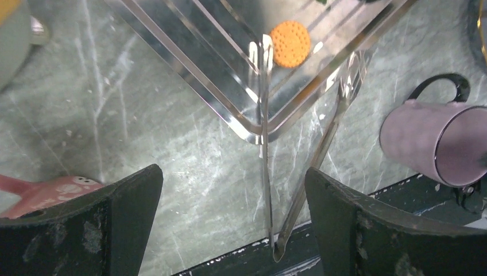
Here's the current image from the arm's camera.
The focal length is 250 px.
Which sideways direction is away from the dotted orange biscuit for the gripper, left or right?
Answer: left
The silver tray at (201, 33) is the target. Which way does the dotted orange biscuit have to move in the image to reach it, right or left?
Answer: left
